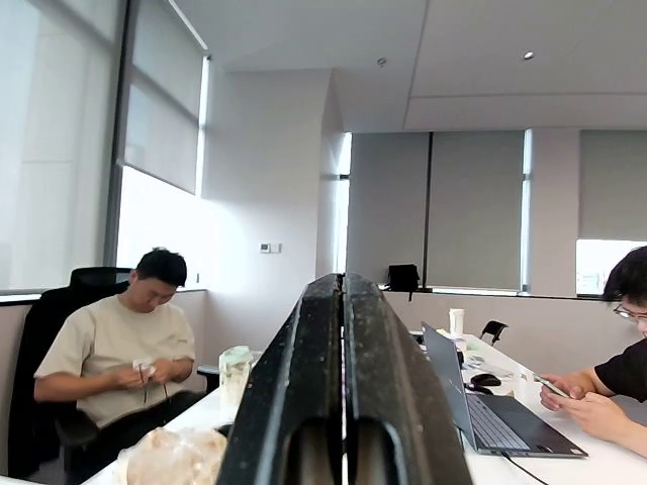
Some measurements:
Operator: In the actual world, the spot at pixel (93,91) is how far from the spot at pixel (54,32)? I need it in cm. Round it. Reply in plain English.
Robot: The segment joining the spot at pixel (93,91) and the spot at pixel (54,32) has a length of 27 cm.
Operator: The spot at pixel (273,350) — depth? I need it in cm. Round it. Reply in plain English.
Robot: Looking through the camera, the spot at pixel (273,350) is about 7 cm away.
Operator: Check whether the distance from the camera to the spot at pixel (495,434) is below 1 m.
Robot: Yes.
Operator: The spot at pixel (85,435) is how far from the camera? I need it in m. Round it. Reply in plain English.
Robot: The z-distance from the camera to the spot at pixel (85,435) is 0.89 m.
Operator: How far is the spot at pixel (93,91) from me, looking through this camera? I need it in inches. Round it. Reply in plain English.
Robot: The camera sees the spot at pixel (93,91) at a depth of 61 in.
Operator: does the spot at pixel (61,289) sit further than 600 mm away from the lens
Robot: Yes.
